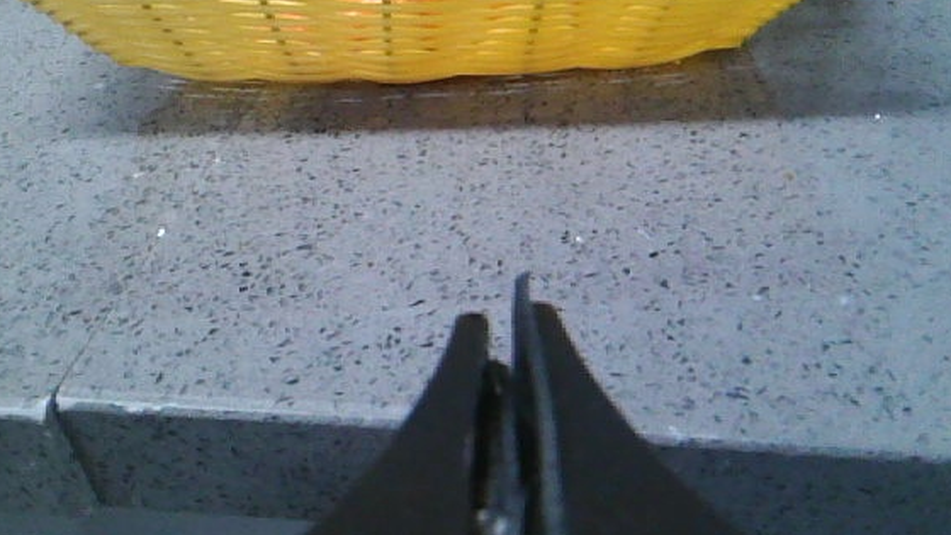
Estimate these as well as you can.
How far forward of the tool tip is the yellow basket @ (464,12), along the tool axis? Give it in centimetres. roughly 16.4 cm
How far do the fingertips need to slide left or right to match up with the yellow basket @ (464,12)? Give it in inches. 0.5 in to the left
